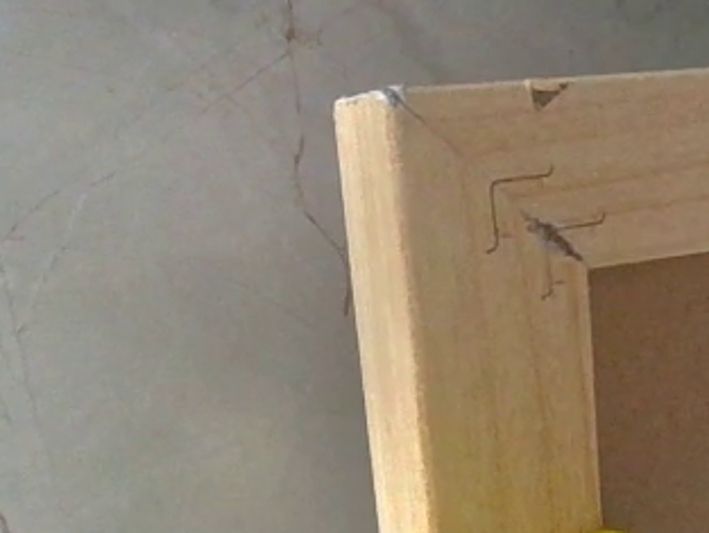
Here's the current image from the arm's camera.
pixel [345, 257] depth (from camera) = 0.164 m
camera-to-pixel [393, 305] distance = 0.093 m
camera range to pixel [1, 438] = 0.153 m
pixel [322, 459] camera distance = 0.160 m
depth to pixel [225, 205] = 0.161 m
